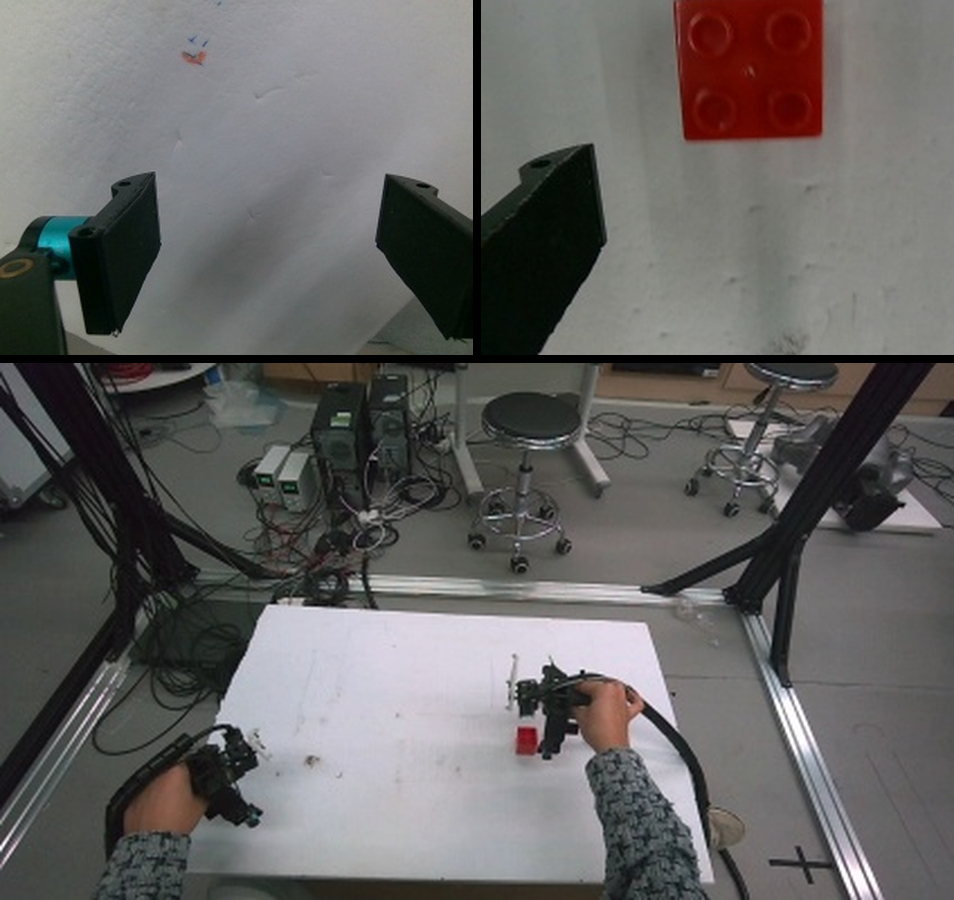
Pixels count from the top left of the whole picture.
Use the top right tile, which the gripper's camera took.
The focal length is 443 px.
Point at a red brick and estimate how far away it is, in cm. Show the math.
Pixel: (750, 68)
Edges: (678, 69), (822, 65)
Span in pixels = √((822 - 678)² + (69 - 65)²) = 144 px
Physical span ≈ 3.9 cm
Depth = focal length × physical span / span in pixels = 443 × 3.9 / 144 = 12.0 cm
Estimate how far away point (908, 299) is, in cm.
16.2
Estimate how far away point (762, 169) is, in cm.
14.8
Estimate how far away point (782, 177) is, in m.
0.149
